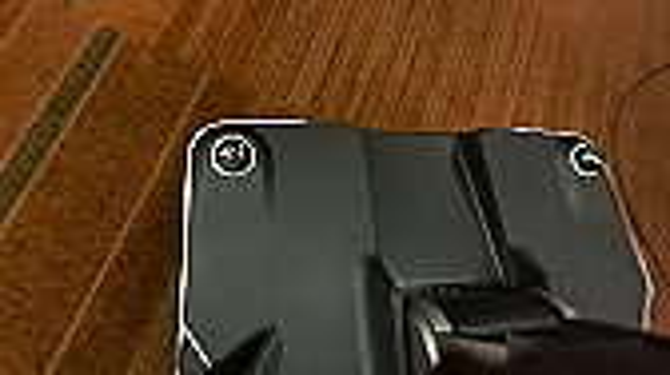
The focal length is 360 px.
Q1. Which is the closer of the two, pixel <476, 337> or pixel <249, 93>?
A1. Pixel <476, 337>.

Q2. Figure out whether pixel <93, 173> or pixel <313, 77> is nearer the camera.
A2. Pixel <93, 173>.

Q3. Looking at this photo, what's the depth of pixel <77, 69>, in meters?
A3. 0.683 metres.

